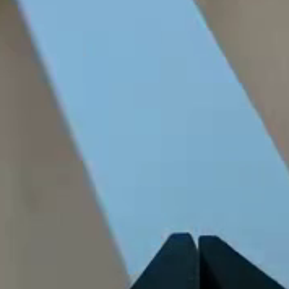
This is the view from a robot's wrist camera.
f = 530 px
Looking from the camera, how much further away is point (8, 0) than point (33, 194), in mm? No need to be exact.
About 49 mm.
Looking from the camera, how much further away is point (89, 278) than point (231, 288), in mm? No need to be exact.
About 123 mm.
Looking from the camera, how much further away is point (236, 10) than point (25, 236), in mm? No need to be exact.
About 38 mm.
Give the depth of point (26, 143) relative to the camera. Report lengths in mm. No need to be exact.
About 233 mm.
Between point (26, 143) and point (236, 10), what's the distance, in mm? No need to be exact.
About 115 mm.
